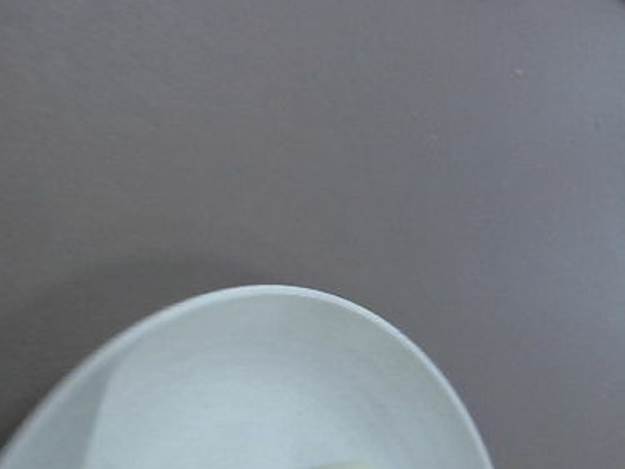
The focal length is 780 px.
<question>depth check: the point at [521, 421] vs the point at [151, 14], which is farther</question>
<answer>The point at [521, 421]</answer>
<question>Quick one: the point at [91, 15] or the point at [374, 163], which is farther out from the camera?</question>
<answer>The point at [374, 163]</answer>
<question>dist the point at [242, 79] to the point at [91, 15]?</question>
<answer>Roughly 5.8 cm</answer>
